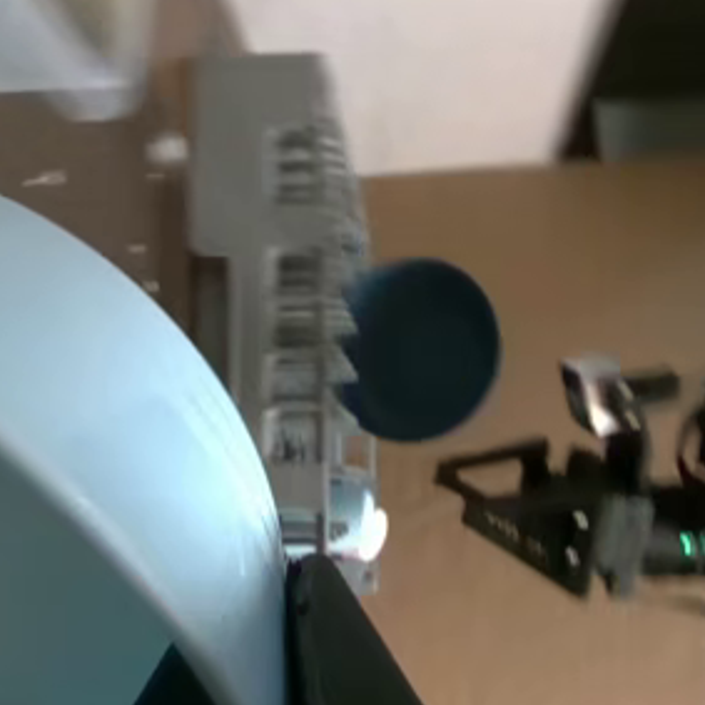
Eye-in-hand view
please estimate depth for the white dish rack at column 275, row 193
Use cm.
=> 60.6
